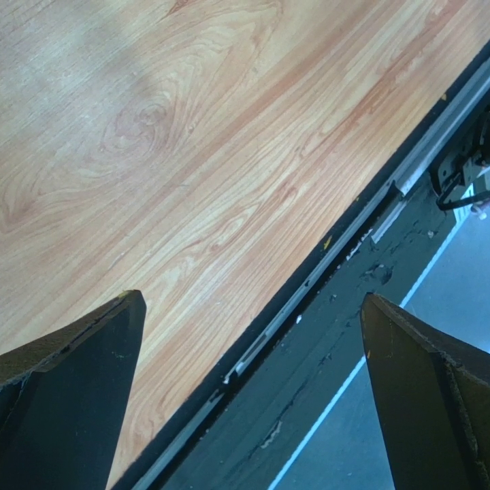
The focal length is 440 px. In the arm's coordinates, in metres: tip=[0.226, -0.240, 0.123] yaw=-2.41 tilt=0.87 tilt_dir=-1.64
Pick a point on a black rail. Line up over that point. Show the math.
Black rail: at (344, 266)
Where the gripper would land: (109, 230)
Error right in the image ≈ 0.209 m
Error up in the image ≈ -0.069 m
Image right, in the arm's axes = (cos(yaw), sin(yaw)) = (cos(-2.41), sin(-2.41)) = (-0.744, -0.668)
Image up, in the arm's axes = (-sin(yaw), cos(yaw)) = (0.668, -0.744)
Move = error right · image right + error up · image up = 0.209 · (-0.744, -0.668) + (-0.069) · (0.668, -0.744) = (-0.202, -0.088) m
New position = tip + move = (0.226, -0.240) + (-0.202, -0.088) = (0.024, -0.328) m
Length of the move = √((-0.202)² + (-0.088)²) = 0.220 m
Lined up to begin with (within 0.02 m)? 0.220 ≥ 0.02, so no
